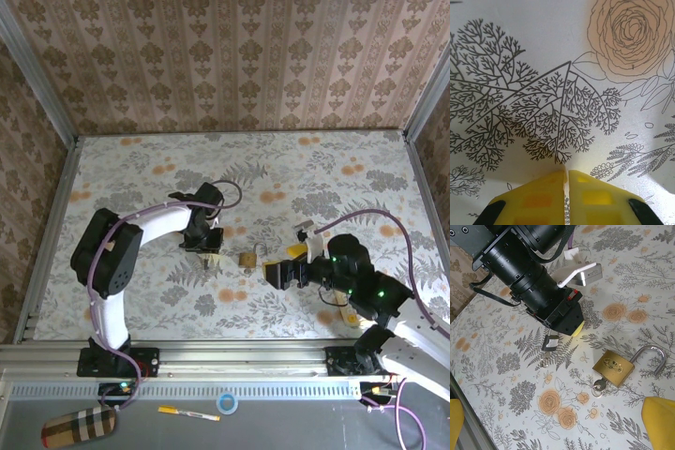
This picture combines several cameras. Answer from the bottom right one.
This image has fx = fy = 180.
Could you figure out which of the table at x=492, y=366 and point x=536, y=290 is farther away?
table at x=492, y=366

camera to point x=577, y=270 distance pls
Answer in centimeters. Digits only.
27.1

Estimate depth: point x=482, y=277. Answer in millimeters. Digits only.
708

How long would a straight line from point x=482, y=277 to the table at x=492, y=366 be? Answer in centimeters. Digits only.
46.1

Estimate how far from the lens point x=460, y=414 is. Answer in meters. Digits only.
0.089

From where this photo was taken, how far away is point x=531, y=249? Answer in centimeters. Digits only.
22.5

